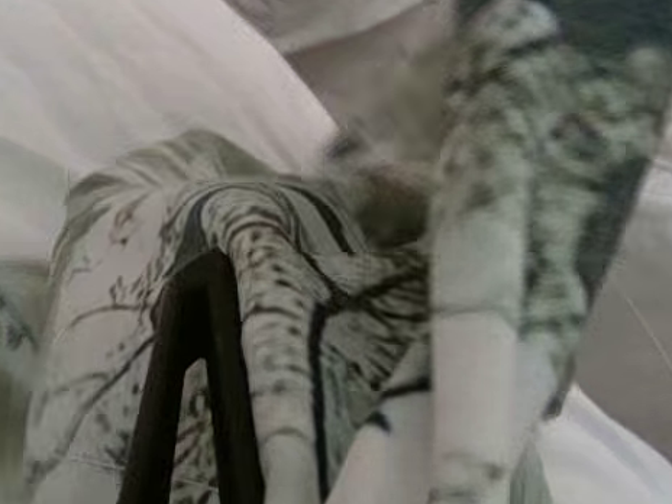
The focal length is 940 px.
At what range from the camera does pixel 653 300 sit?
107.5cm

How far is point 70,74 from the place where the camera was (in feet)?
1.664

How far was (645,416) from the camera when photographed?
110.9 cm

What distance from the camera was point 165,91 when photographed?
54.1 centimetres

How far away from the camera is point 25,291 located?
344 mm

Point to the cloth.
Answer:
(511, 225)

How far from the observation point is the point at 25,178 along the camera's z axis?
439mm
